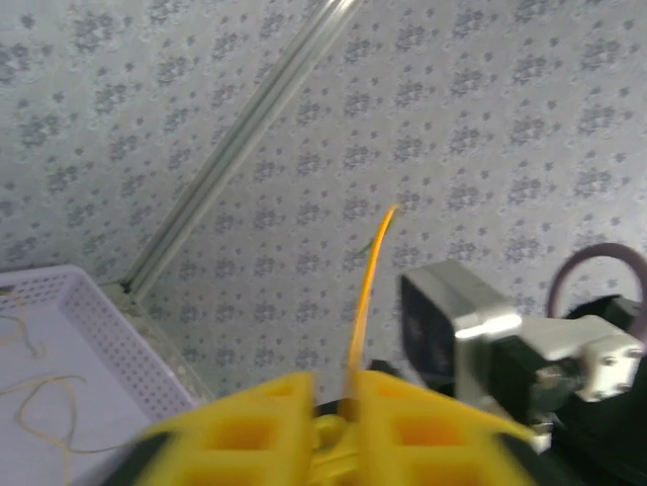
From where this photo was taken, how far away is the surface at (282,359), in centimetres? ~73.8 centimetres
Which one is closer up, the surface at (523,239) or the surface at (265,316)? the surface at (523,239)
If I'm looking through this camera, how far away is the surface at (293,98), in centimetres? ~69.8 centimetres
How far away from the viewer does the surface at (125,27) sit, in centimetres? ~43.6 centimetres
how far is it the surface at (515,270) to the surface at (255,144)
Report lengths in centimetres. ~49.0 centimetres
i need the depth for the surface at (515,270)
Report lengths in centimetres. ~59.4 centimetres
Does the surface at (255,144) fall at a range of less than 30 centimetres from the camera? no
